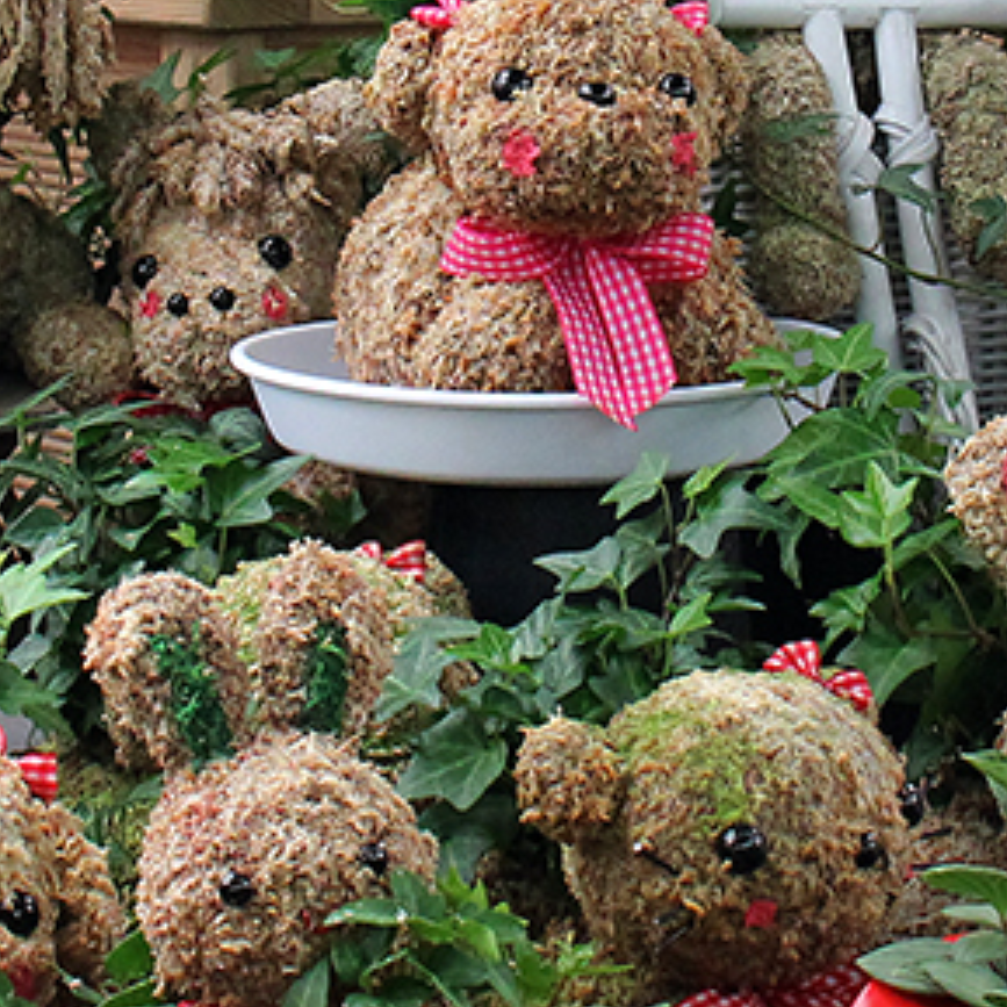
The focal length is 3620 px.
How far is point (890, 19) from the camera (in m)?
1.865
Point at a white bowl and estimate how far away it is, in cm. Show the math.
Location: (493, 419)
Opposite edges: (263, 405), (771, 447)
Size in pixels = sqrt((771 - 263)^2 + (447 - 405)^2) = 510 px
Actual size ≈ 23.5 cm
Depth = focal length * actual size / size in pixels = 3620 * 23.5 / 510 = 166.8 cm
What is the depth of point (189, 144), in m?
1.919
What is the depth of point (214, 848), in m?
1.384
